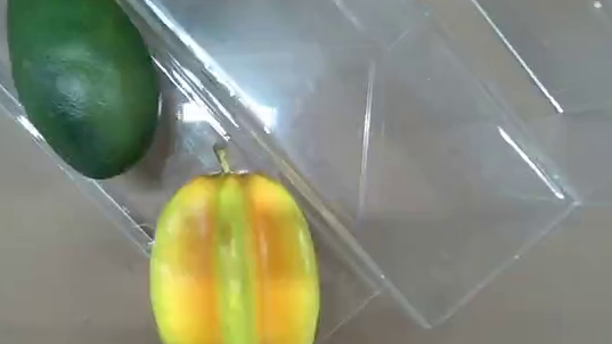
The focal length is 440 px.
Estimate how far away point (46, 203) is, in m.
0.257
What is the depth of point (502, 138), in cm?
25.6
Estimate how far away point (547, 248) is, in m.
0.267
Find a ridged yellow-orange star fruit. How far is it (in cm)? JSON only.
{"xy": [234, 284], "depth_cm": 17.0}
